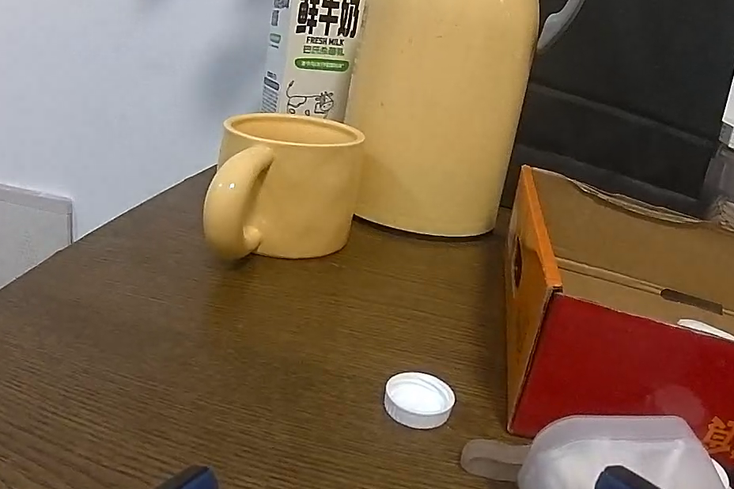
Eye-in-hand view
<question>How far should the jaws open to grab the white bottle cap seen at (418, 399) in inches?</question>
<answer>approx. 1.2 inches</answer>
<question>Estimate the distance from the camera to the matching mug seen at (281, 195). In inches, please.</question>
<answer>approx. 13.9 inches</answer>
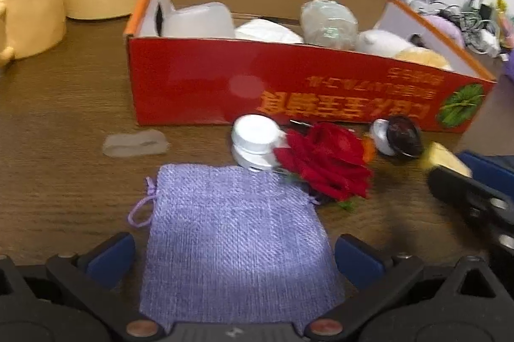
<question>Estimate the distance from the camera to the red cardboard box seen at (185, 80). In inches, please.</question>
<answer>approx. 7.7 inches</answer>
